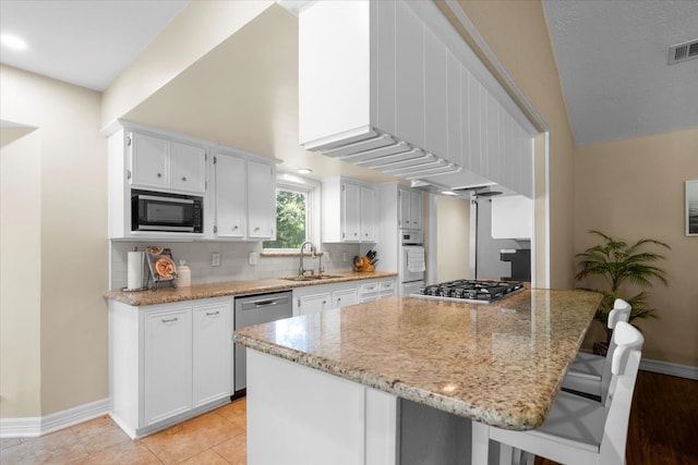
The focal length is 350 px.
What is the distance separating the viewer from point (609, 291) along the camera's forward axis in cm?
414

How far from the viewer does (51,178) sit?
257 cm

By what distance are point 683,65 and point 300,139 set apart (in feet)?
12.0

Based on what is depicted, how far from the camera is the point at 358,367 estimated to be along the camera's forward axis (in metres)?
0.94

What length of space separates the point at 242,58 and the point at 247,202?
1833mm

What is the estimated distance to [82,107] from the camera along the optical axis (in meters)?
2.73

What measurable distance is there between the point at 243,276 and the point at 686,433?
12.5ft

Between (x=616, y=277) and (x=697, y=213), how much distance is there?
995 mm

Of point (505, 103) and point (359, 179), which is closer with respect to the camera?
point (505, 103)

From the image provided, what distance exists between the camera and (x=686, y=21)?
2.64 meters

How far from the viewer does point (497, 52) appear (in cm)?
202

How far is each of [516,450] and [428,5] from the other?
6.05ft

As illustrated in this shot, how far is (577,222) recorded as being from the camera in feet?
14.1

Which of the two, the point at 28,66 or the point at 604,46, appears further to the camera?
the point at 604,46

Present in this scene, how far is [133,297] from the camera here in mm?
2428

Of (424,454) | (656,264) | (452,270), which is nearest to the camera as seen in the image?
(424,454)

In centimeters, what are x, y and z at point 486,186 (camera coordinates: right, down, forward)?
(98, -33, 249)

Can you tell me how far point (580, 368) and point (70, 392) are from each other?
135 inches

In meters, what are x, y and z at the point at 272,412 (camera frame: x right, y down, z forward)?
(-0.28, 0.66, 1.29)

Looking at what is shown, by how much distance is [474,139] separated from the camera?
77.0 inches

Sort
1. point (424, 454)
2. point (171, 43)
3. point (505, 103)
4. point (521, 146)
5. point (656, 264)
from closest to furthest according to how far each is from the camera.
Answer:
point (424, 454) < point (171, 43) < point (505, 103) < point (521, 146) < point (656, 264)

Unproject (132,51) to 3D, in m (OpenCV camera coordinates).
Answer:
(-1.41, -1.18, 2.28)

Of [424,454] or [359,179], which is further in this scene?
[359,179]
